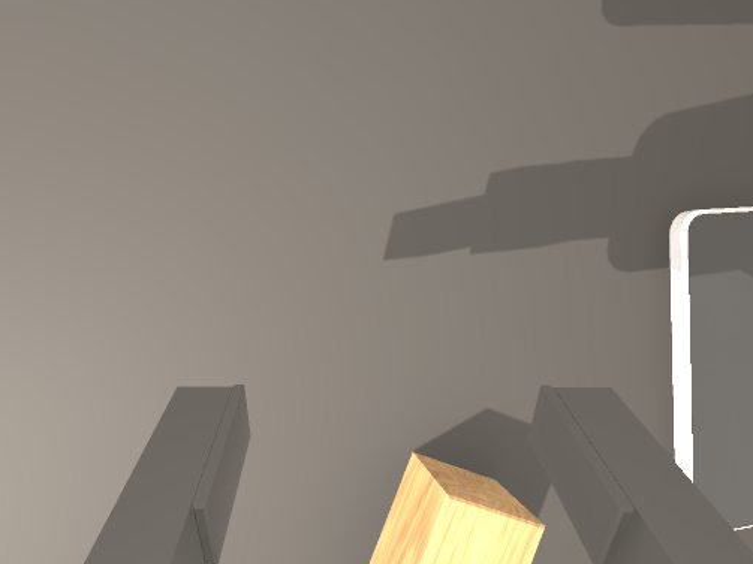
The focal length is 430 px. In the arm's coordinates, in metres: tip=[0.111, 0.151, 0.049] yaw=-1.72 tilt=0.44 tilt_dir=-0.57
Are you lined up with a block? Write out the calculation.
Block: pixel (446, 558)
Going straight down, the gripper lands at: (329, 342)
Gap right in the picture ≈ 0.035 m
Gap up in the picture ≈ -0.069 m
Picture right, in the arm's axes = (cos(yaw), sin(yaw)) = (cos(-1.72), sin(-1.72)) = (-0.149, -0.989)
Picture up, in the arm's axes = (-sin(yaw), cos(yaw)) = (0.989, -0.149)
Move = gap right * picture right + gap up * picture up = 0.035 * (-0.149, -0.989) + (-0.069) * (0.989, -0.149) = (-0.073, -0.024) m
New position = tip + move = (0.111, 0.151) + (-0.073, -0.024) = (0.038, 0.127) m
Distance to move = sqrt((-0.073)^2 + (-0.024)^2) = 0.077 m
Lined up (within 0.02 m)? 0.077 >= 0.02, so no
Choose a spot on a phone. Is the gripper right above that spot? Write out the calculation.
Phone: pixel (743, 359)
Going straight down, the gripper lands at: (329, 342)
Gap right in the picture ≈ 0.188 m
Gap up in the picture ≈ -0.012 m
Picture right, in the arm's axes = (cos(yaw), sin(yaw)) = (cos(-1.72), sin(-1.72)) = (-0.149, -0.989)
Picture up, in the arm's axes = (-sin(yaw), cos(yaw)) = (0.989, -0.149)
Move = gap right * picture right + gap up * picture up = 0.188 * (-0.149, -0.989) + (-0.012) * (0.989, -0.149) = (-0.040, -0.184) m
New position = tip + move = (0.111, 0.151) + (-0.040, -0.184) = (0.071, -0.033) m
Distance to move = sqrt((-0.040)^2 + (-0.184)^2) = 0.188 m
Lined up (within 0.02 m)? 0.188 >= 0.02, so no
